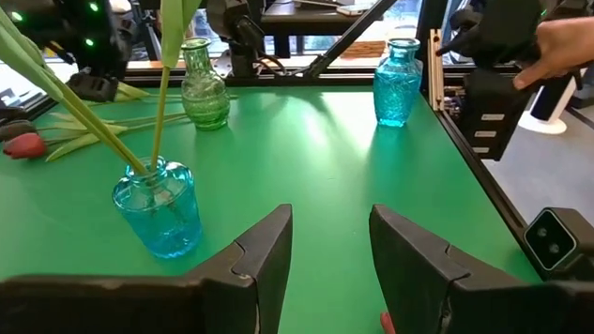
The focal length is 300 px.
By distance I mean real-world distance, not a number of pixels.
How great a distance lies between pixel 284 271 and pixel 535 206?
1796 millimetres

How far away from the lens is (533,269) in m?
0.286

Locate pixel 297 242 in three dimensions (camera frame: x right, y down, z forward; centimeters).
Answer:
(0.0, 8.0, 32.0)

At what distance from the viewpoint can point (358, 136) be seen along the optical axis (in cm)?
48.5

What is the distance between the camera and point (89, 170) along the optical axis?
0.433 m

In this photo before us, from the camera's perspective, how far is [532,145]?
6.143 feet

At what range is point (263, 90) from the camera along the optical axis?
0.638 metres

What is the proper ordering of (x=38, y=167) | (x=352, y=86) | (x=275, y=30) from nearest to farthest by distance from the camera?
(x=38, y=167), (x=352, y=86), (x=275, y=30)

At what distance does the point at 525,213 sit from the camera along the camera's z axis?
141.8 cm

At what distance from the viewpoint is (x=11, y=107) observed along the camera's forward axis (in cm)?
54.0

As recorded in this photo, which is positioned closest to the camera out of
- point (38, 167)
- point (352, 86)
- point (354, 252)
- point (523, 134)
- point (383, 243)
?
point (383, 243)

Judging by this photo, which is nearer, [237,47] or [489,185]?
[489,185]

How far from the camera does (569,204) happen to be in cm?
146.1

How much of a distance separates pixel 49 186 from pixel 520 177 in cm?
197.2

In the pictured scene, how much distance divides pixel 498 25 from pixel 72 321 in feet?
1.415

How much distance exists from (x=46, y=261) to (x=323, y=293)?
0.928 ft

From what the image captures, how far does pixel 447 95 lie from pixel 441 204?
1.256 ft

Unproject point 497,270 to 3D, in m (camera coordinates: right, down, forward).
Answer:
(0.041, 0.021, 0.061)

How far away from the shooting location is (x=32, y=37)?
0.382 metres

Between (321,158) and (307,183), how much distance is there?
0.060m

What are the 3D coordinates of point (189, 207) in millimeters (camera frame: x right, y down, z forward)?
(-104, 39, 293)

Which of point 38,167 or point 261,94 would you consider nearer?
point 38,167

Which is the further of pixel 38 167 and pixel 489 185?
pixel 38 167
